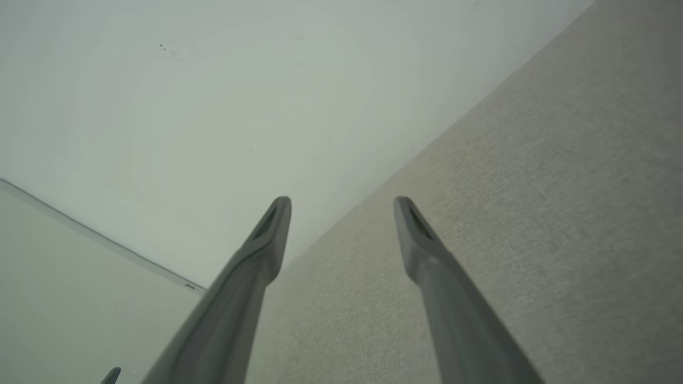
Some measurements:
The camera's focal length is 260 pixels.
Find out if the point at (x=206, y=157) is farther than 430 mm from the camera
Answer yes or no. yes
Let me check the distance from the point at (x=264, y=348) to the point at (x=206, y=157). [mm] approx. 494 mm
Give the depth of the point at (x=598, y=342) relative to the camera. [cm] approx. 13.1 cm
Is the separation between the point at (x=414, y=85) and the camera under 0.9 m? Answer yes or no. yes
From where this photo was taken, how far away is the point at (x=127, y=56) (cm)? approx. 56.7 cm
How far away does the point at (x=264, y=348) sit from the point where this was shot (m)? approx. 0.446 m
